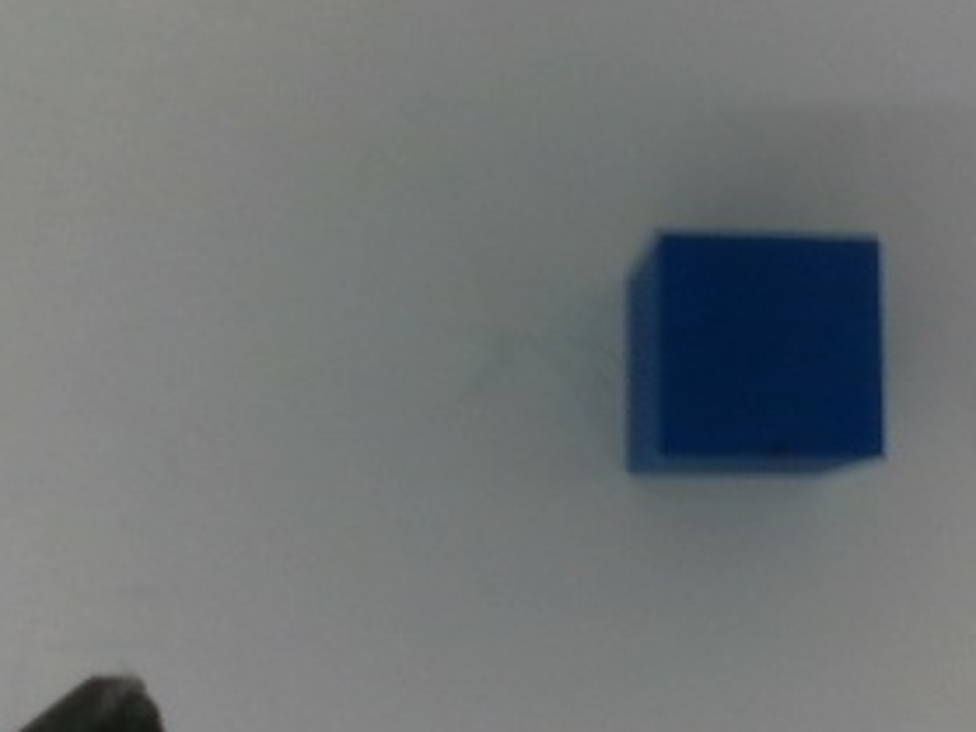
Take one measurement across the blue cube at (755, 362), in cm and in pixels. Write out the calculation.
True span ~ 5.0 cm
Endpoints: (755, 236), (755, 471)
Span in pixels = 471 - 236 = 235 px
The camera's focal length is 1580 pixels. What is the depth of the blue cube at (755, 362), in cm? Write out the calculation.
Distance = focal length * true span / span in pixels = 1580 * 5.0 / 235 = 33.6 cm
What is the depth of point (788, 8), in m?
0.404
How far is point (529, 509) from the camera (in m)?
0.376
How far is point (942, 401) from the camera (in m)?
0.389
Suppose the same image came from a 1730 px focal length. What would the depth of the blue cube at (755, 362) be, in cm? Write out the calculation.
Distance = focal length * true span / span in pixels = 1730 * 5.0 / 235 = 36.8 cm
